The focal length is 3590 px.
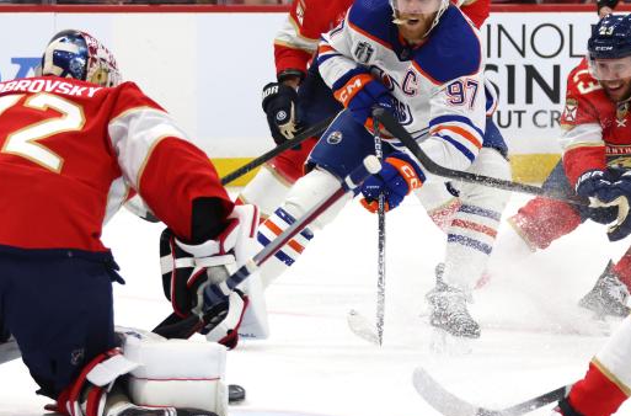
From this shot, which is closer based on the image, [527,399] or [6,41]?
[527,399]

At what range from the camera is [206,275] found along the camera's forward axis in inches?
262

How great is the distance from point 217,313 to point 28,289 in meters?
0.41

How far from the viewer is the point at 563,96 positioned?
16.5 m

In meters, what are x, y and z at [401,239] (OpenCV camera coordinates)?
(0.31, 0.11, 13.06)

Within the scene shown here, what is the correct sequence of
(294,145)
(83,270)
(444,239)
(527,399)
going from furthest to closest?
(444,239), (294,145), (527,399), (83,270)

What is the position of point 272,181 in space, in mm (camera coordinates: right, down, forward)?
(-122, -75, 10216)

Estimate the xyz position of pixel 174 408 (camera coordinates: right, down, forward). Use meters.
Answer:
(-0.26, 0.37, 6.73)

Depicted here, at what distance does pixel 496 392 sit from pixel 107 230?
5.39 meters

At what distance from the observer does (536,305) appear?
1040 cm

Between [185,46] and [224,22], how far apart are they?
0.21 m

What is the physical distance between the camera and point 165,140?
6642 mm

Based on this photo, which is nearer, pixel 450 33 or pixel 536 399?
pixel 536 399

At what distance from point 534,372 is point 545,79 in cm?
779

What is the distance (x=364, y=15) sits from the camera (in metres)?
9.37

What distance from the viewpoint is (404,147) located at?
9121mm

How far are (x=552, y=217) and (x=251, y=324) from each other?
1.19 m

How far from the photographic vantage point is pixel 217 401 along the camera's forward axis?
6814 mm

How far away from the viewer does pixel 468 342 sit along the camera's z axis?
9.35 meters

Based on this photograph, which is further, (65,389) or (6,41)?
(6,41)

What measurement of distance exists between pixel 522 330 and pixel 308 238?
0.86 m

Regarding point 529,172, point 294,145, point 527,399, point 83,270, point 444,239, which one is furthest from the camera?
point 529,172

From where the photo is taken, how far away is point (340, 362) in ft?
28.9
